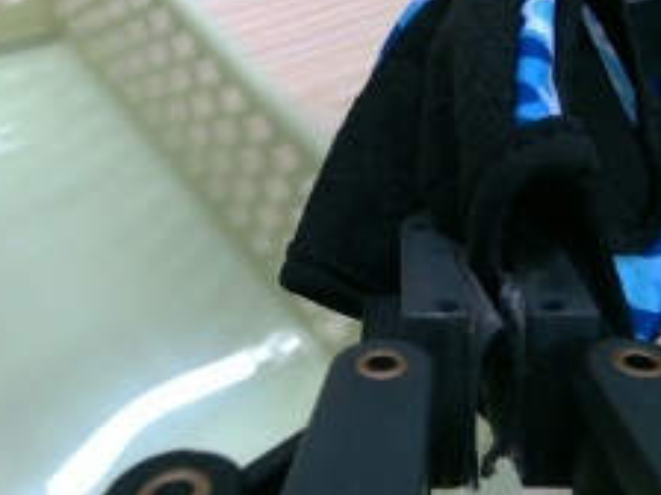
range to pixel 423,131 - 0.10 m
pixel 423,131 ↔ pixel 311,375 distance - 0.16 m
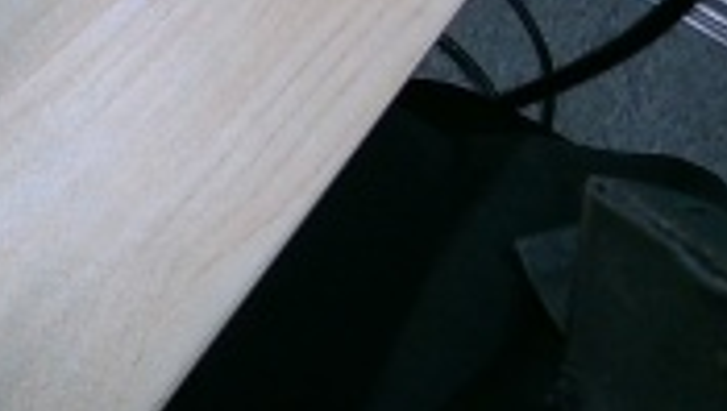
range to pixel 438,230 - 0.28 m
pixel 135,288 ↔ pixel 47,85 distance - 0.04 m
